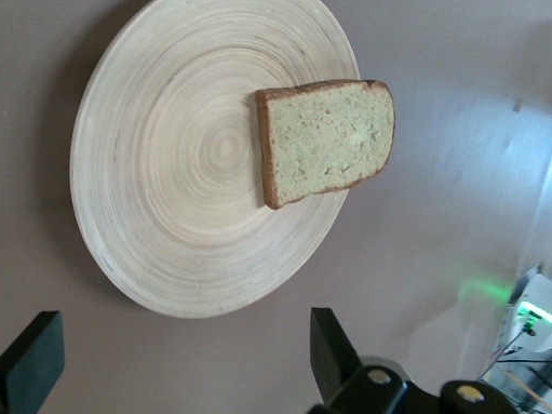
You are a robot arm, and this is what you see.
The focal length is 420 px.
in the image, relative to the round wooden plate near [179, 229], is the bread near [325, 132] left or right? Answer: right
Picture-wise, does getting the bread to the round wooden plate near [179, 229] require moving it down or up? Answer: down
